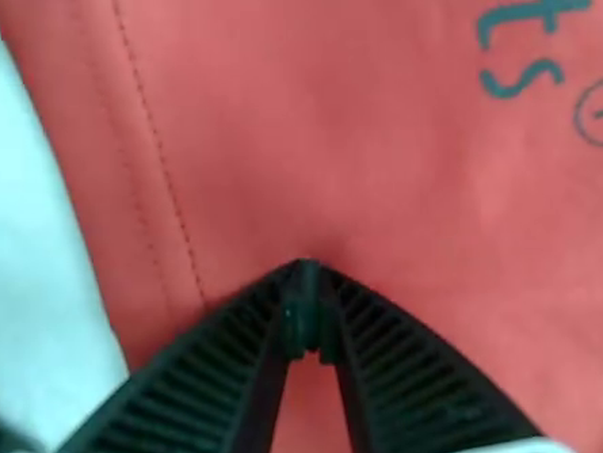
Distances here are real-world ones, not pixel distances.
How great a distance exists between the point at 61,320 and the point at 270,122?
2.47 inches

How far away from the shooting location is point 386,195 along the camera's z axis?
0.123 meters

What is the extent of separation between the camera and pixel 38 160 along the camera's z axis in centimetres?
12.7

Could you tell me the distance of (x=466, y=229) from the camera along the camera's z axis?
0.125 metres

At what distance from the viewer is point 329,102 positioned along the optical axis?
0.390 ft

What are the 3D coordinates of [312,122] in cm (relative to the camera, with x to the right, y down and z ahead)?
(0.2, -2.0, 12.0)

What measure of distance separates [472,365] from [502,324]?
0.041 m

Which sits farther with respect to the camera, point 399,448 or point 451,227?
point 451,227

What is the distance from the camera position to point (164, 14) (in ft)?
0.376

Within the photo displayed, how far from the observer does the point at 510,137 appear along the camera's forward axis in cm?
12.0

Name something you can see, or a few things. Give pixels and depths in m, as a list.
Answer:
- red shirt (457,220): 0.125 m

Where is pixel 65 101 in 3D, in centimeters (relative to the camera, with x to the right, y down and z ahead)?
(-4.5, -2.4, 12.0)

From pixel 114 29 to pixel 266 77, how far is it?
2.9 cm

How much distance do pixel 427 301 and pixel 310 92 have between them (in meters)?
0.050

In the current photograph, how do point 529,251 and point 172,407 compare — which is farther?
point 529,251

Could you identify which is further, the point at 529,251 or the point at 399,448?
the point at 529,251

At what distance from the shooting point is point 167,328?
0.435ft

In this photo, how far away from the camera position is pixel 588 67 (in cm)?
11.5
